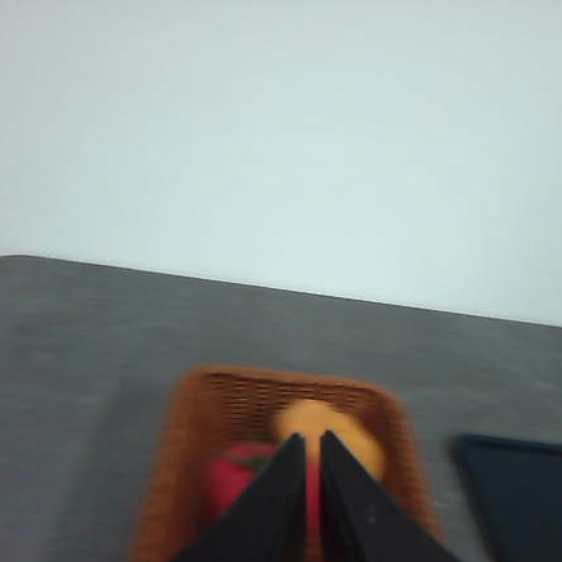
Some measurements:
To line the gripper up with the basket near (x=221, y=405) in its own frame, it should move 81 mm to the left and 188 mm down.
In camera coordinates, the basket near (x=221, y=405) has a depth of 512 mm.
